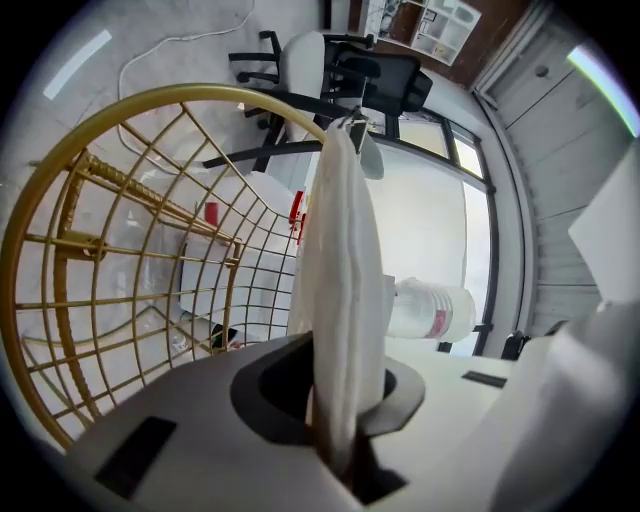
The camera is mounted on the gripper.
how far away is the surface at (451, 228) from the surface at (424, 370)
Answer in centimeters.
137.2 centimeters
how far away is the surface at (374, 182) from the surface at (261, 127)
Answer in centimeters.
101.1 centimeters
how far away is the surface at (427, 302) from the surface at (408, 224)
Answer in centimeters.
90.9 centimeters
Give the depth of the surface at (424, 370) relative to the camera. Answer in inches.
39.7 inches
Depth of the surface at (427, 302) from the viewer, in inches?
19.1 inches
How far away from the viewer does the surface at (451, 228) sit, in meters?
1.182 meters
